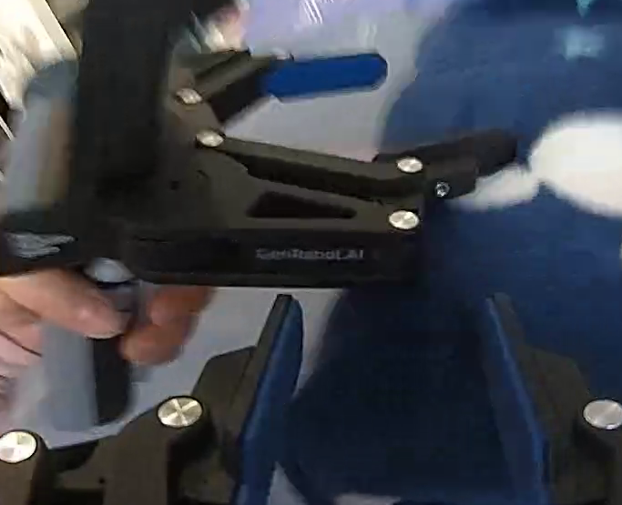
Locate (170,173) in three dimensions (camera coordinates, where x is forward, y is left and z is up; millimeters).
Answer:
(159, 41, 22)

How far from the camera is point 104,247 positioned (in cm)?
15.6

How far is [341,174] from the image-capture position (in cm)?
15.9

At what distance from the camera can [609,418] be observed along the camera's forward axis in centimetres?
7.7

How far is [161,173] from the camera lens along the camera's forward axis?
159mm

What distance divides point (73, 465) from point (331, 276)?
3.60 inches

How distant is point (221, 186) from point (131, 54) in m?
0.04

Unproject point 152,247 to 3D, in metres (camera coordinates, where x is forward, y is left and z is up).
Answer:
(0.152, 0.044, 0.001)

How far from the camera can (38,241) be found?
154 mm

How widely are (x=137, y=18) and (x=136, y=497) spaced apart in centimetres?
11.5

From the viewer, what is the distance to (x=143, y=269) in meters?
0.16

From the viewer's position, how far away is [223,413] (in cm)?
9.4

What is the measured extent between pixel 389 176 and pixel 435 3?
2.395ft

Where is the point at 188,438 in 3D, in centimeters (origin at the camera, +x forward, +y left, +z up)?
(8.6, 2.0, -3.0)

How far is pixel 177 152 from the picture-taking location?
163mm

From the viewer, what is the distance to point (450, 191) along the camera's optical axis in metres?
0.16
